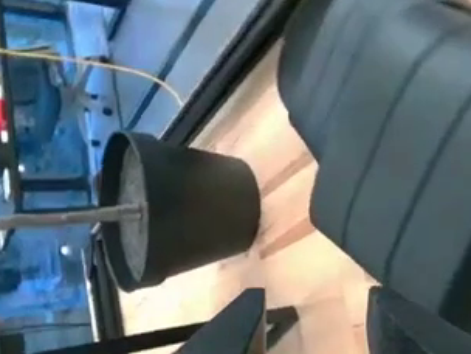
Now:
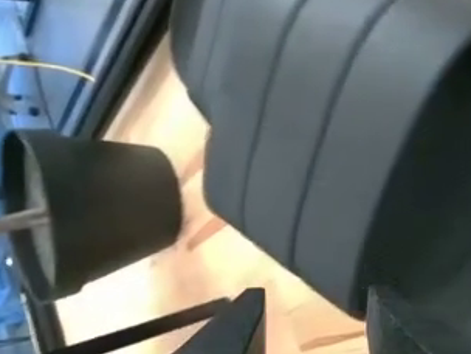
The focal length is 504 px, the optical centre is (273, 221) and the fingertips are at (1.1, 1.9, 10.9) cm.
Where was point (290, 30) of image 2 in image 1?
[408, 83]
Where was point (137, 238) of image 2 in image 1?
[217, 241]
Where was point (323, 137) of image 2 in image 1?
[427, 178]
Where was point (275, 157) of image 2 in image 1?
[381, 188]
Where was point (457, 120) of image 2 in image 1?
out of view
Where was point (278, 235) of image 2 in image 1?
[376, 258]
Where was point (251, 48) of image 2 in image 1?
[372, 97]
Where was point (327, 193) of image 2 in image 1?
[427, 225]
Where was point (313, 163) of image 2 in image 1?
[417, 198]
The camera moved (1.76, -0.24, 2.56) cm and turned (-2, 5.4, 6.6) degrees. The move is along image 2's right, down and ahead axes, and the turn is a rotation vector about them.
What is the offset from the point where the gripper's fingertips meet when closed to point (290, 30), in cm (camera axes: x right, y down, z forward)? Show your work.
In image 1: (408, 83)
Lens distortion: small
Without the rotation = (408, 83) rotated by (2, -5.4, -6.6) degrees = (342, 55)
Disparity in x = 342 - 290 = 52 px
Pixels from centre = 342 - 273 = 69 px
Depth = (focal length * move right - pixels from centre * move ahead) / disparity = (504 * 1.76 - 69 * 2.56) / 52 = (887.04 - 176.64) / 52 = 710.4 / 52 = 13.7 cm
Right of the camera = (x - centre x) * depth / focal length = (290 - 273) * 13.7 / 504 = 0.5 cm
Down from the camera = (y - centre y) * depth / focal length = (30 - 221) * 13.7 / 504 = -5.2 cm
Offset = (right, down, depth) - fingertips = (0.5, -5.2, 13.7) - (1.1, 1.9, 10.9) = (-0.6, -7.1, 2.8) cm
Between the fingers? no
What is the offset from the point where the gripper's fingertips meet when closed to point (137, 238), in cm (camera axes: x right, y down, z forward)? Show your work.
In image 1: (217, 241)
Lens distortion: small
Without the rotation = (217, 241) rotated by (2, -5.4, -6.6) degrees = (170, 233)
Disparity in x = 170 - 137 = 33 px
Pixels from centre = 170 - 273 = -103 px
Depth = (focal length * move right - pixels from centre * move ahead) / disparity = (504 * 1.76 - (-103) * 2.56) / 33 = (887.04 - (-263.68)) / 33 = 1150.72 / 33 = 34.9 cm
Right of the camera = (x - centre x) * depth / focal length = (137 - 273) * 34.9 / 504 = -9.4 cm
Down from the camera = (y - centre y) * depth / focal length = (238 - 221) * 34.9 / 504 = 1.2 cm
Offset = (right, down, depth) - fingertips = (-9.4, 1.2, 34.9) - (1.1, 1.9, 10.9) = (-10.5, -0.7, 24.0) cm
Between the fingers? no
